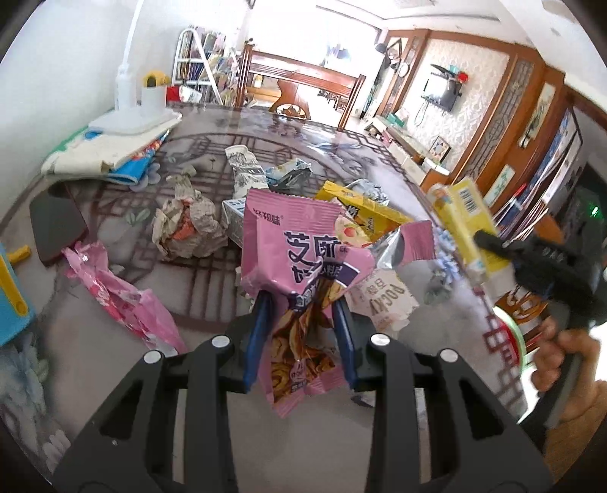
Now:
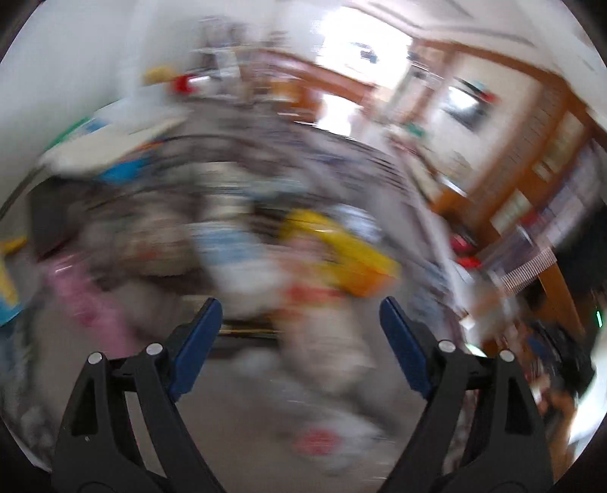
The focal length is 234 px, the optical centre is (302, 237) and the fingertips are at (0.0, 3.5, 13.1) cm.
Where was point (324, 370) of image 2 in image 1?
[389, 316]
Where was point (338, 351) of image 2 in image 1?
[398, 298]
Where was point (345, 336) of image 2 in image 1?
[400, 285]
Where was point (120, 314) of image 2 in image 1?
[155, 301]
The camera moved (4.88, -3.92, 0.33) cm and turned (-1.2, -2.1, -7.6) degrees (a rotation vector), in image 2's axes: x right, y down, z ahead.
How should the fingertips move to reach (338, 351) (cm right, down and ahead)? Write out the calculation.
Same point in image 1: (398, 298)
Lens distortion: small
Without the rotation = (398, 298) rotated by (1.2, 2.1, 7.6) degrees = (399, 307)
Disparity in x = 399 - 338 = 61 px
Pixels from centre = 399 - 302 = 97 px
Depth = (focal length × move right - pixels from centre × move ahead) / disparity = (234 × 4.88 - 97 × 0.33) / 61 = (1141.92 - 32.01) / 61 = 1109.91 / 61 = 18.2 cm
Right of the camera ≈ 3.1 cm
Down from the camera ≈ 9.8 cm
From the fingertips = (right, down, depth) - fingertips = (3.1, 9.8, 18.2) - (0.0, 3.5, 13.1) = (3.1, 6.3, 5.1) cm
Would the fingertips close on that exact spot? no
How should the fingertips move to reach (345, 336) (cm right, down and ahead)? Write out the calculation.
Same point in image 1: (400, 285)
Lens distortion: small
Without the rotation = (400, 285) rotated by (1.2, 2.1, 7.6) degrees = (403, 294)
Disparity in x = 403 - 345 = 58 px
Pixels from centre = 403 - 302 = 101 px
Depth = (focal length × move right - pixels from centre × move ahead) / disparity = (234 × 4.88 - 101 × 0.33) / 58 = (1141.92 - 33.33) / 58 = 1108.59 / 58 = 19.1 cm
Right of the camera ≈ 3.8 cm
Down from the camera ≈ 8.8 cm
From the fingertips = (right, down, depth) - fingertips = (3.8, 8.8, 19.1) - (0.0, 3.5, 13.1) = (3.8, 5.3, 6.0) cm
Would the fingertips close on that exact spot? no
